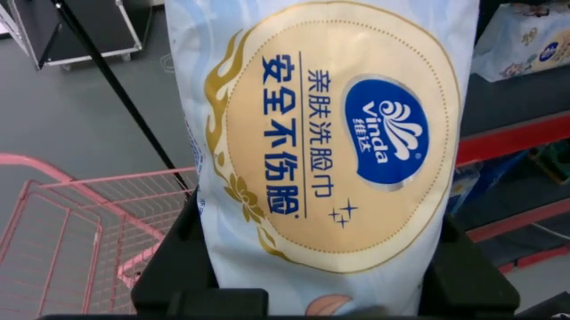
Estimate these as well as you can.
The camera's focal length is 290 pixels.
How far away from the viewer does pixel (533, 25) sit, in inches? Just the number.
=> 17.2
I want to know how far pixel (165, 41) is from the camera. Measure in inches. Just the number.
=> 93.3
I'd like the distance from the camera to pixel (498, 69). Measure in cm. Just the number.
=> 47.8
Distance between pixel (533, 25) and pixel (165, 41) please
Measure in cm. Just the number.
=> 249.0
